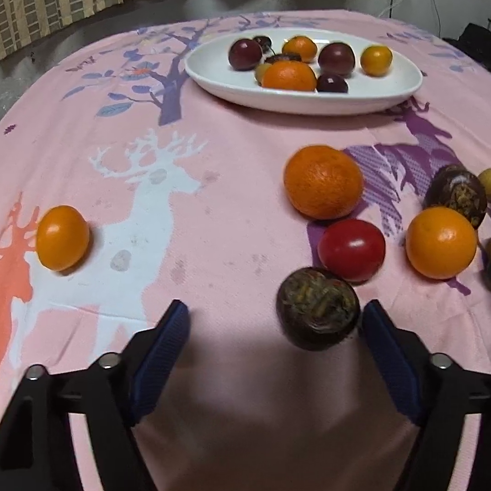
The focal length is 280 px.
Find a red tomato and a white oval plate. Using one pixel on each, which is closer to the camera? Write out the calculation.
Red tomato: pixel (350, 248), depth ≈ 12.0 cm
White oval plate: pixel (388, 97), depth ≈ 18.8 cm
Compare the depths: 12.0 < 18.8
Closer to the camera: red tomato
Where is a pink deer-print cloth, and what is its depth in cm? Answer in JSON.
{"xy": [233, 188], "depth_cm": 17.3}
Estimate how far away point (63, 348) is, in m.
0.11
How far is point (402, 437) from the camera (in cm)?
8.7
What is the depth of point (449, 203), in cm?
13.6
